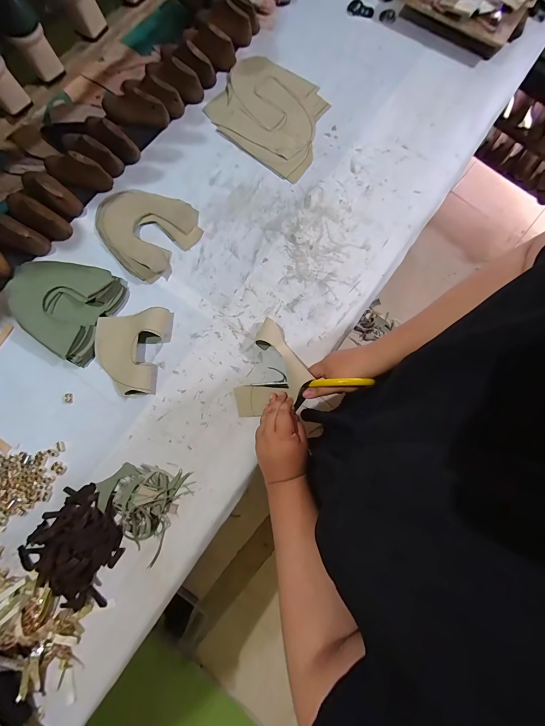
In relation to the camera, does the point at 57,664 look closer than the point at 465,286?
No

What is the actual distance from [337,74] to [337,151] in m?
0.237

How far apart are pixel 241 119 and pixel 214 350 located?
509 mm

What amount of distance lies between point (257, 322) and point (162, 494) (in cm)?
33.8

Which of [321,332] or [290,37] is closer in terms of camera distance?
[321,332]

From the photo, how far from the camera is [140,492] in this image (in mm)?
498

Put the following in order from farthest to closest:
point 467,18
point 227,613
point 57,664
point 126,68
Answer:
point 227,613 → point 126,68 → point 467,18 → point 57,664

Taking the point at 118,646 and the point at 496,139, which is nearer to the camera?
the point at 118,646

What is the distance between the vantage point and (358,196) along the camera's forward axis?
2.040 feet

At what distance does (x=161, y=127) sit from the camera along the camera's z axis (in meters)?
0.643

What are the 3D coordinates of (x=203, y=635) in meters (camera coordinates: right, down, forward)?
(-0.260, 1.025, 1.136)

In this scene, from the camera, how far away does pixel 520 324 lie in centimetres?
20.1

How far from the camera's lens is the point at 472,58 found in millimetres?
686

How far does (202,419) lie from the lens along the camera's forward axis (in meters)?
0.533

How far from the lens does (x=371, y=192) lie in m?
0.627

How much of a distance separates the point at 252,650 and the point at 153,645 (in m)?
0.383

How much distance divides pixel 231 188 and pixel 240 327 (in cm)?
30.6

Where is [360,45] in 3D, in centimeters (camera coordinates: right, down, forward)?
(20.9, -75.4, 71.7)

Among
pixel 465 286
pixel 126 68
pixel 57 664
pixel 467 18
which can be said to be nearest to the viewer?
pixel 465 286

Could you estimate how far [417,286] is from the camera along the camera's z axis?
145.4 cm

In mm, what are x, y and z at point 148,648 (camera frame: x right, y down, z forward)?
(-469, 1083, 1146)

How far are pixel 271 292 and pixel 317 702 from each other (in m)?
0.532

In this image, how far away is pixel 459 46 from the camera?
687 millimetres
